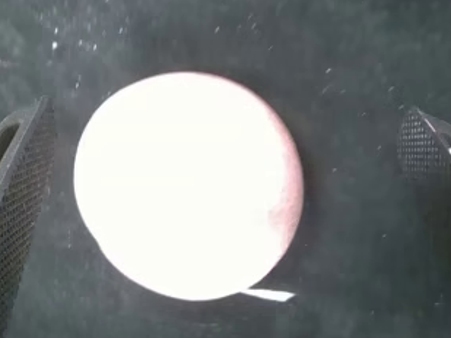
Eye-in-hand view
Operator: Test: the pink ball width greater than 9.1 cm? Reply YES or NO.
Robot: NO
